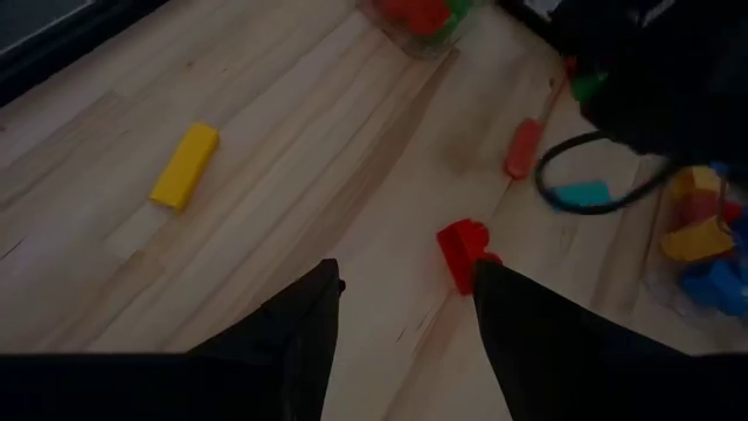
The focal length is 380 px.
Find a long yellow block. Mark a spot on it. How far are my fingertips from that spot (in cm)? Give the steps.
Where the fingertips would meet: pixel (411, 280), depth ≈ 11.0 cm
Long yellow block: pixel (170, 193), depth ≈ 29.5 cm
Ahead = object depth - fingertip depth = 29.5 - 11.0 = 18.5 cm
Right of the fingertips ≈ -17.2 cm
Down from the fingertips ≈ -3.5 cm
Total distance = √(ahead² + right² + down²) = √(18.5² + (-17.2)² + (-3.5)²) = 25.5 cm
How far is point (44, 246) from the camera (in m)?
0.27
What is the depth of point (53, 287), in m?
0.27
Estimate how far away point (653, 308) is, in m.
0.41
